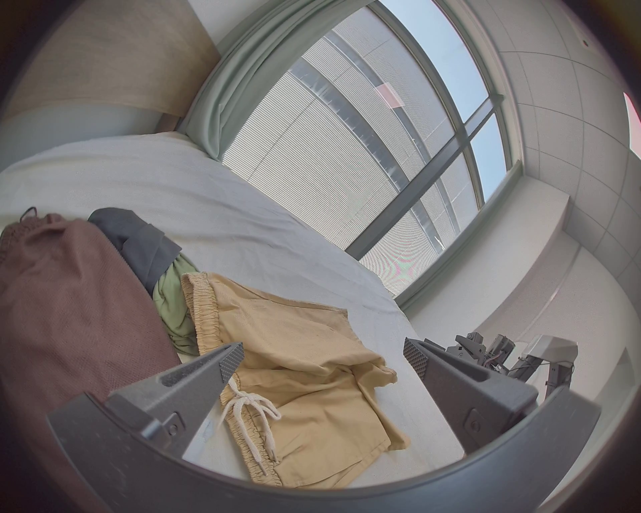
Q: Please tell me whether the point at x=325, y=318 or the point at x=468, y=326 is farther from the camera.
A: point at x=468, y=326
Q: Please tell me whether the point at x=407, y=172 or the point at x=456, y=231 is farther from the camera.
A: point at x=456, y=231
Q: Please tell me whether the point at x=474, y=293 or the point at x=217, y=115 is farther from the camera.
A: point at x=474, y=293
Q: What is the direct line distance between the point at x=468, y=326 and the point at x=240, y=339? I need it in metres. Digits only.
A: 2.20
Q: Can you tell how far the point at x=240, y=339 is from the camera? I need it in metres. Digits only.
A: 0.18
